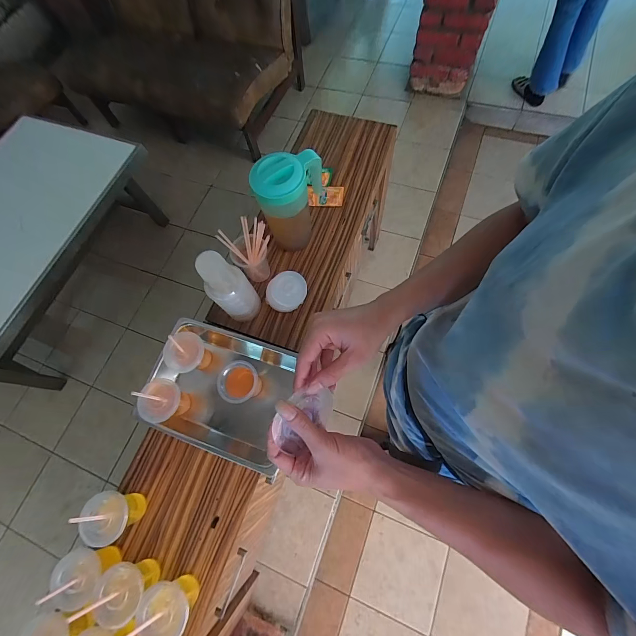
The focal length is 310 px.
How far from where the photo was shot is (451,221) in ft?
5.312

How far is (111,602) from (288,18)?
88.83 inches

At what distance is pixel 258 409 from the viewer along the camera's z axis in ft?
2.604

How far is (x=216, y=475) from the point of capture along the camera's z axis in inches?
27.42

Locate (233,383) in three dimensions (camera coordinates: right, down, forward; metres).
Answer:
(-0.195, 0.152, 0.722)

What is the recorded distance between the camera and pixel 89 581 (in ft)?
1.846

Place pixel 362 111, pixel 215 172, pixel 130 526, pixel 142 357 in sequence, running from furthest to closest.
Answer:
pixel 362 111, pixel 215 172, pixel 142 357, pixel 130 526

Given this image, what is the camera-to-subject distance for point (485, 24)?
4.729 feet

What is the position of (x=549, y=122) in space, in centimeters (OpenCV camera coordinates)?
(127.7, -107.8, 172.0)

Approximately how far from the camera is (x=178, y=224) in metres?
1.621

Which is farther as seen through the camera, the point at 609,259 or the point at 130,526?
the point at 130,526

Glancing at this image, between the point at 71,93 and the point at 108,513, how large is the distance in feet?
7.248

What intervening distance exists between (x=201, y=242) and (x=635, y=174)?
1.632m

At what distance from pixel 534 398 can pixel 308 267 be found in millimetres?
674

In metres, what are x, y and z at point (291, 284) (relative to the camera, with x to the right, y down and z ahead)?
(-0.067, -0.085, 0.787)

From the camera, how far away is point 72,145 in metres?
1.250

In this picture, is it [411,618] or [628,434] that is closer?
[628,434]

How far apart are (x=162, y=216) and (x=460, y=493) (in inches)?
67.46

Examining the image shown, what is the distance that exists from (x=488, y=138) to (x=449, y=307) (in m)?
1.752

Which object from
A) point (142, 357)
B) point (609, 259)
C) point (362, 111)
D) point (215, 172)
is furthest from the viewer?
point (362, 111)

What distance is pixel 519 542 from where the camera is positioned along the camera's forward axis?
30.7 cm

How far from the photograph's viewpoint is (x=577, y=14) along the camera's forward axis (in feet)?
4.371
